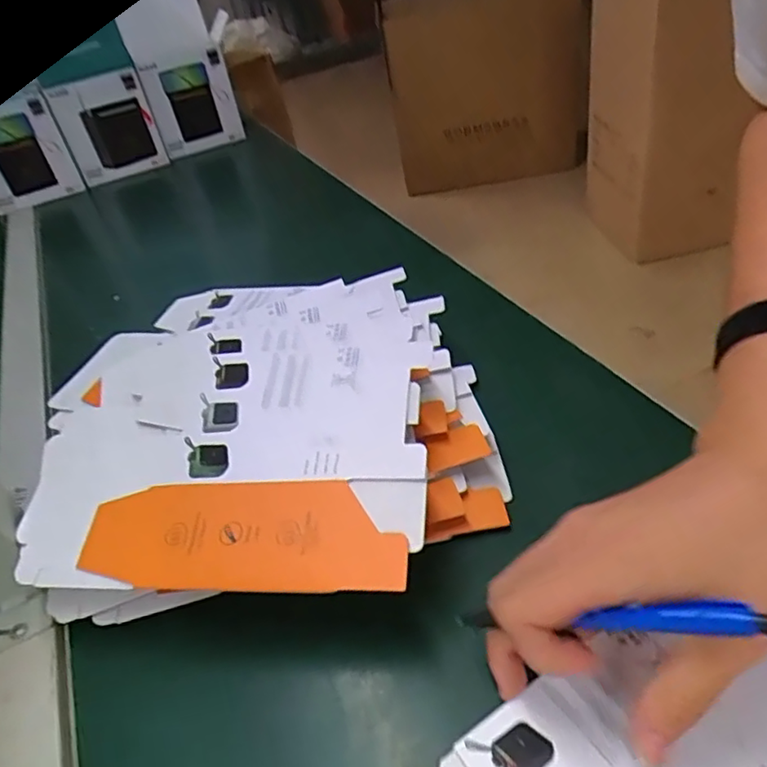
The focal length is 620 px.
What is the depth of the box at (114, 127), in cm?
95.9
